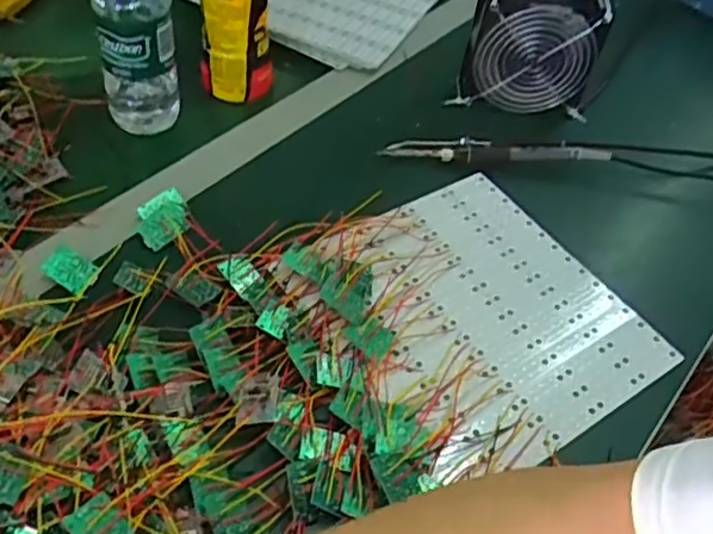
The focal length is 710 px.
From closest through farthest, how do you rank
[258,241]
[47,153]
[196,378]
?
1. [196,378]
2. [258,241]
3. [47,153]

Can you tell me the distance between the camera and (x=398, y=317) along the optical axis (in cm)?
54.1

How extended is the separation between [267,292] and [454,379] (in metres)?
0.151

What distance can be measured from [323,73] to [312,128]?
13.2cm

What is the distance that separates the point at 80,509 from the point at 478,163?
0.451m

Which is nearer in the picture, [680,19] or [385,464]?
[385,464]

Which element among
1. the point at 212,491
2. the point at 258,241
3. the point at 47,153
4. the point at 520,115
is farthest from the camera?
the point at 520,115

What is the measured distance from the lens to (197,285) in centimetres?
52.7

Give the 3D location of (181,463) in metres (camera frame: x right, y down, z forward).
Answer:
(-0.107, 0.120, 0.436)

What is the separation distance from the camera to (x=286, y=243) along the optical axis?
0.567 meters

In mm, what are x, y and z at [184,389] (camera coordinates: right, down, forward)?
(-113, 80, 465)

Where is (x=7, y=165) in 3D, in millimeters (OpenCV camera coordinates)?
(-291, -85, 593)

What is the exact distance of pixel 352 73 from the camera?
29.30 inches

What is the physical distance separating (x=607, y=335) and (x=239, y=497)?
30.8 centimetres

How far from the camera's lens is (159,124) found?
2.199 ft

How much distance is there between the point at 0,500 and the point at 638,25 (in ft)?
2.975

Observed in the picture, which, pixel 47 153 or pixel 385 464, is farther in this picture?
pixel 47 153

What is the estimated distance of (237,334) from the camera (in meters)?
0.503

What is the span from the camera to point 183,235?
0.560 m

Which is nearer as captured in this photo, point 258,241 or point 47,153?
point 258,241

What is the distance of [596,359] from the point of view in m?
0.542

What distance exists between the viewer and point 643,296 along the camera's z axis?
0.743 metres

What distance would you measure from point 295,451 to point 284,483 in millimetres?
20
